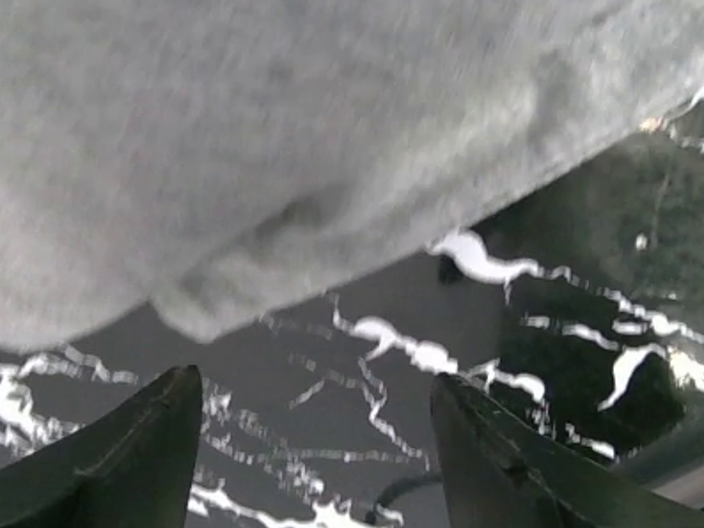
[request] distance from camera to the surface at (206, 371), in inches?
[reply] Approx. 7.4 inches.
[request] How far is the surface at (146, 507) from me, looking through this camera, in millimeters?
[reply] Approx. 100 millimeters.
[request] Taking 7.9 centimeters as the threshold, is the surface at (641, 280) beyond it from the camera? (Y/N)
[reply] Y.
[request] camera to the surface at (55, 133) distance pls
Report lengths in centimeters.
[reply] Approx. 14.4 centimeters.
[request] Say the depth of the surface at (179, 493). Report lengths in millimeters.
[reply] Approx. 125 millimeters.
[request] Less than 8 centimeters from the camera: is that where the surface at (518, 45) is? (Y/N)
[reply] N.
